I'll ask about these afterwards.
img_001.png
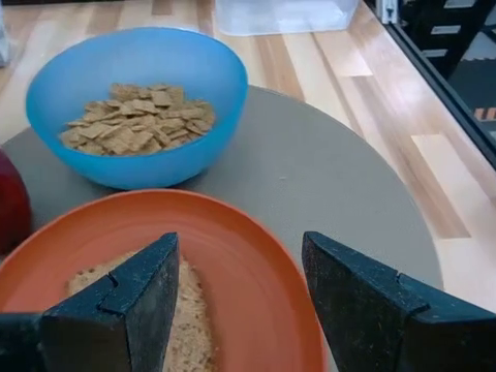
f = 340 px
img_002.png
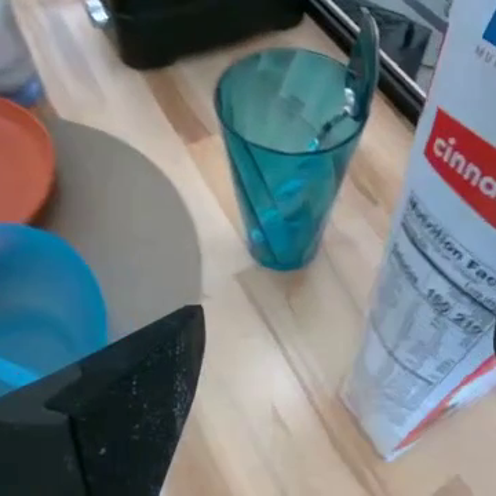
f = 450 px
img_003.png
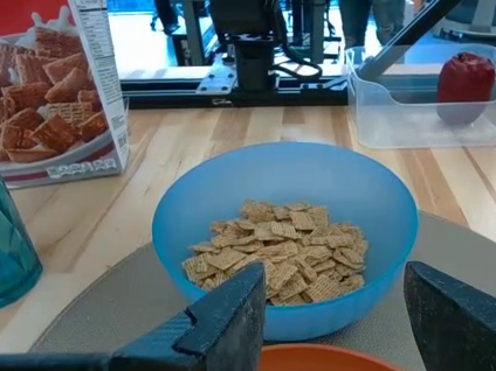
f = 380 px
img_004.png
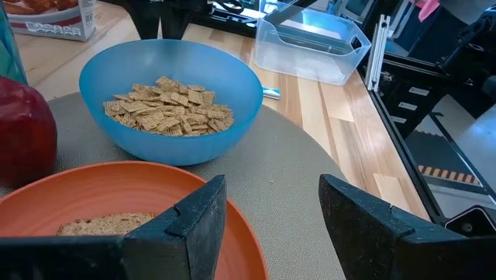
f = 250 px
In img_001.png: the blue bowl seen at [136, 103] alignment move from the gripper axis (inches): left 3.1 / up 1.0
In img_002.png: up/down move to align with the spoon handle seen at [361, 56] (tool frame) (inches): up 2.7
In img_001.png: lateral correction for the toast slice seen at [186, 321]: left
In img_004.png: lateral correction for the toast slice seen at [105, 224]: left
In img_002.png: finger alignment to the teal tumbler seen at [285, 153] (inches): left 1.0 / up 0.8
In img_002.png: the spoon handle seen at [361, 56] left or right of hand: right
